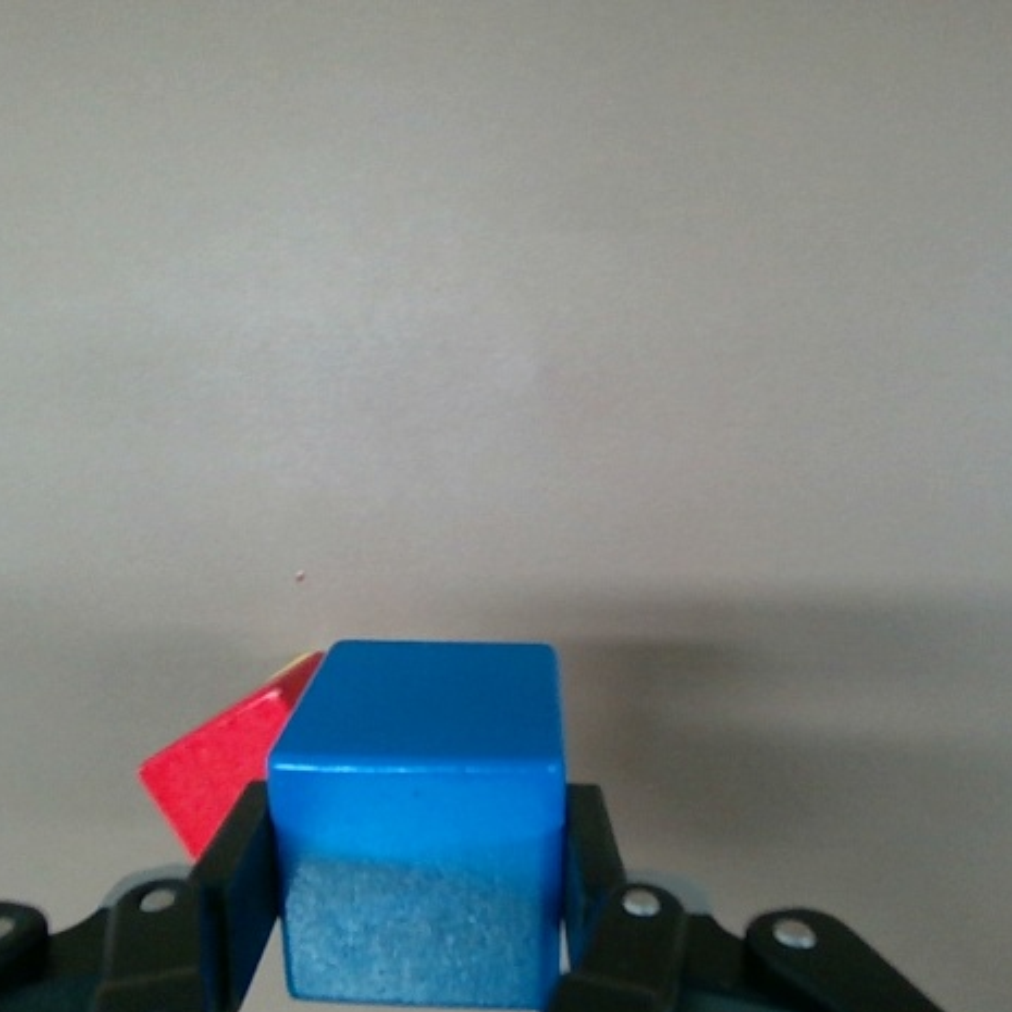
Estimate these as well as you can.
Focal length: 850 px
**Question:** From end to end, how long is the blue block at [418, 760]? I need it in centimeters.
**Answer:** approx. 6.6 centimetres

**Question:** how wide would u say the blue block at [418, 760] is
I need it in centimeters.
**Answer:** approx. 4.7 centimetres

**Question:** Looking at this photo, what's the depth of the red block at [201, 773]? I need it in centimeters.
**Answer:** approx. 23.9 centimetres

